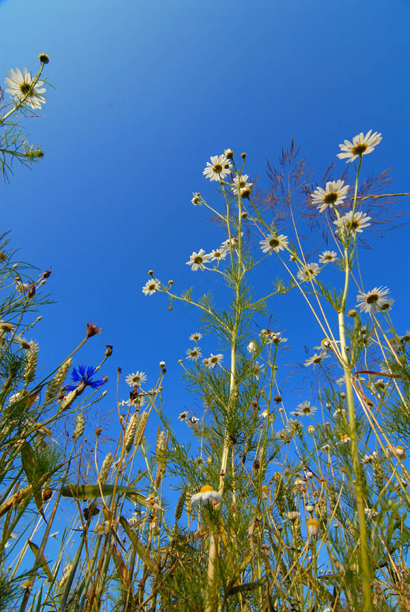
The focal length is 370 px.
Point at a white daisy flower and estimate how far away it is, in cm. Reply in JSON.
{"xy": [359, 145], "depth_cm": 30.1}
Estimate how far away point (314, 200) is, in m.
0.328
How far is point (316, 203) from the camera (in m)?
0.329
